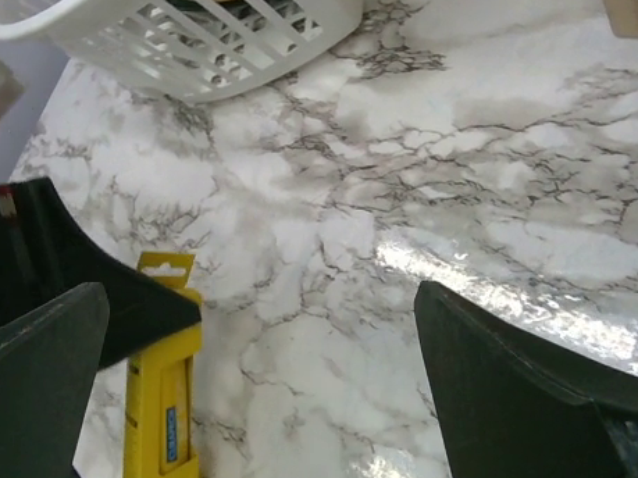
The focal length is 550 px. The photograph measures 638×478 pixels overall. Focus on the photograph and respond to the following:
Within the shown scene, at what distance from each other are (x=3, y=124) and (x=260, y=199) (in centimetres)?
47.9

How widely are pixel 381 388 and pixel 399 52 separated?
0.714 feet

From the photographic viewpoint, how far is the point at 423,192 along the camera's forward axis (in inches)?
12.68

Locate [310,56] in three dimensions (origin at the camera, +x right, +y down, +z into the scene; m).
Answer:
(-0.006, -0.133, 0.395)

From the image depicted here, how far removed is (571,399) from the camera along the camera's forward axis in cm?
7.4

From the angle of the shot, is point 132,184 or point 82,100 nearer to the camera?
point 132,184

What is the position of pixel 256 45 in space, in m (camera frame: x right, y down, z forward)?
(-0.043, -0.133, 0.369)

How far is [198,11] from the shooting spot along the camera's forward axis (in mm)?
347

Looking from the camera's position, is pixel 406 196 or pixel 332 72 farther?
pixel 332 72

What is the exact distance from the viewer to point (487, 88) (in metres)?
0.320

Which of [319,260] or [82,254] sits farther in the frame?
[319,260]

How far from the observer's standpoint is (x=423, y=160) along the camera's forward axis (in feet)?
1.080

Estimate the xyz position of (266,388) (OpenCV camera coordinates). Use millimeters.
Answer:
(-33, 93, 342)

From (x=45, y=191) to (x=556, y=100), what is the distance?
26.4cm

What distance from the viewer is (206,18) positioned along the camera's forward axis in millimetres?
349

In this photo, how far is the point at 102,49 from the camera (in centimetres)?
38.0

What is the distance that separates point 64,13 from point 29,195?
136 mm

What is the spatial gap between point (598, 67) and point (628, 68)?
1.4 cm

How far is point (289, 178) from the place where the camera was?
38.8 cm

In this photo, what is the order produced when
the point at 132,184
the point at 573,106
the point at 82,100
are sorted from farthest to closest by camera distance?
the point at 82,100 > the point at 132,184 > the point at 573,106

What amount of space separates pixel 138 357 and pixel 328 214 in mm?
147

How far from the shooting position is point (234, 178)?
16.62 inches

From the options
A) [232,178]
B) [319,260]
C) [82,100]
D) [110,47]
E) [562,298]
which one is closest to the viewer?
[562,298]
